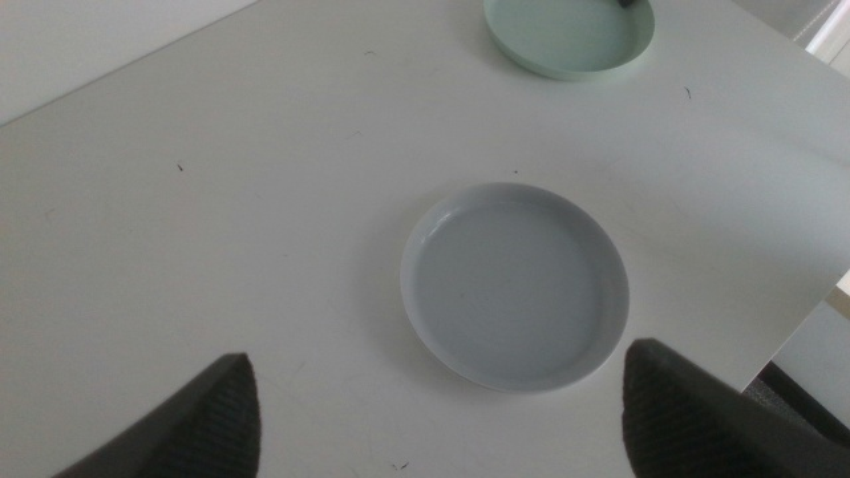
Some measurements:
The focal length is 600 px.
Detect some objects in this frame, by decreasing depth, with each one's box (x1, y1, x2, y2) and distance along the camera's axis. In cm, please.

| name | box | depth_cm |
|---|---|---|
| light green plate | [483, 0, 655, 80] | 67.7 |
| gray plate | [401, 183, 628, 392] | 50.4 |

